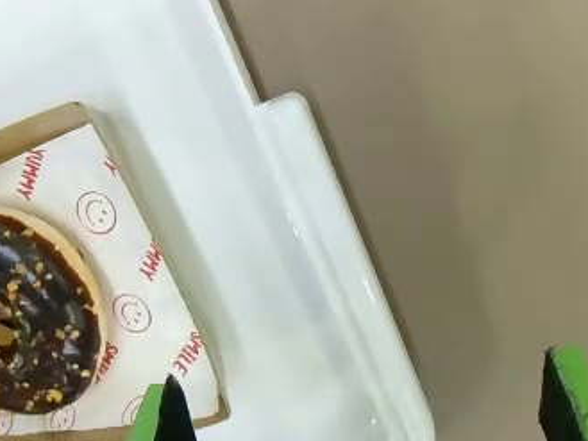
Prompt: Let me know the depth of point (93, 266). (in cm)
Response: 25.4

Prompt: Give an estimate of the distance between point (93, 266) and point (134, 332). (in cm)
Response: 3.3

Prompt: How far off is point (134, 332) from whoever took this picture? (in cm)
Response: 26.2

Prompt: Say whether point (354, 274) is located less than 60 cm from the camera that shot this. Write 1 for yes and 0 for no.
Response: 1

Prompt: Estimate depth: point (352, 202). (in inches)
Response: 9.5

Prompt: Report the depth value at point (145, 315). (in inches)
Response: 10.1

